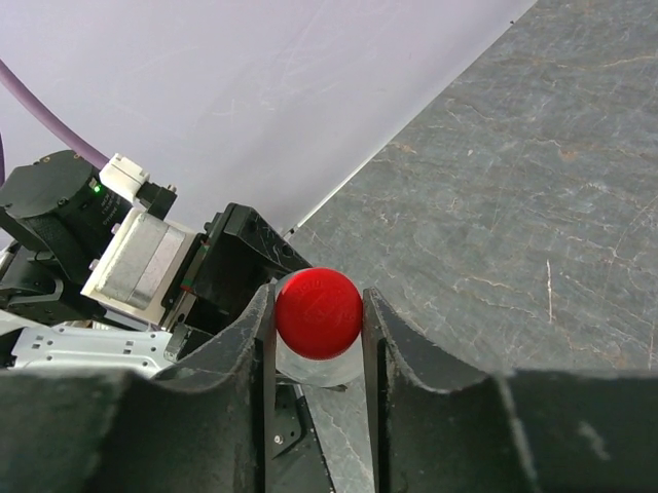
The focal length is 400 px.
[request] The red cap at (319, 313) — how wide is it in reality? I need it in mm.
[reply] Something like 24 mm.
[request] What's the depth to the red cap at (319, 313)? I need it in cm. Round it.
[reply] 13 cm.
